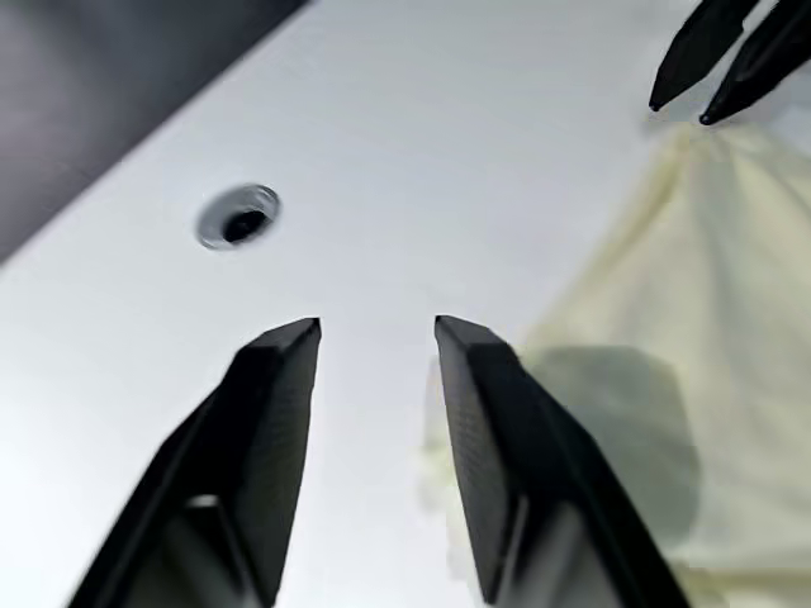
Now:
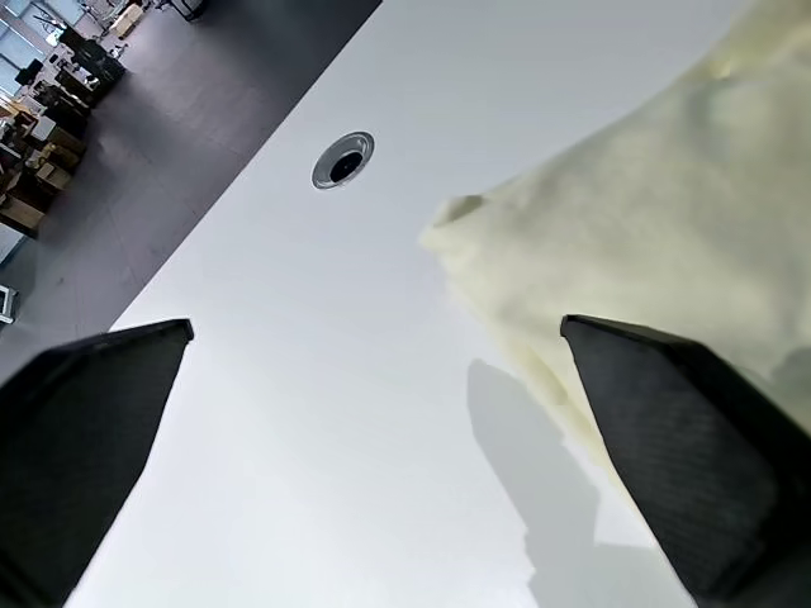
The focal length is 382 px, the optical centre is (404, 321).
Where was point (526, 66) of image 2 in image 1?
[452, 158]
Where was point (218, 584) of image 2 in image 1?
out of view
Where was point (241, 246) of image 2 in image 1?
[78, 313]
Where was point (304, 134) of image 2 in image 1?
[178, 173]
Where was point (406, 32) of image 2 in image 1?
[308, 83]
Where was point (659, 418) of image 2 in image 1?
on the gripper
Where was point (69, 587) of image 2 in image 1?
on the gripper
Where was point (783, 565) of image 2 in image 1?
on the gripper
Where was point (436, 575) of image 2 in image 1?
out of view
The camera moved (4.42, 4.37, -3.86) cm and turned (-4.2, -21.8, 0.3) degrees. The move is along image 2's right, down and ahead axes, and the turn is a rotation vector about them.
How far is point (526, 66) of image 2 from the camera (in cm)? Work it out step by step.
In image 1: (452, 158)
Lens distortion: small
Without the rotation = (452, 158) rotated by (4.2, 21.8, -0.3) degrees = (620, 97)
Parallax in x = 620 - 526 = 94 px
Pixels from centre = 620 - 404 = 216 px
Depth = (focal length × move right - pixels from centre × move ahead) / parallax = (382 × 4.42 - 216 × (-3.86)) / 94 = (1688.44 - (-833.76)) / 94 = 2522.2 / 94 = 26.8 cm
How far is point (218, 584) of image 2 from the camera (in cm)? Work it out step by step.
In image 1: out of view, so can't triangulate
Depth by eye ≈ 19.5 cm
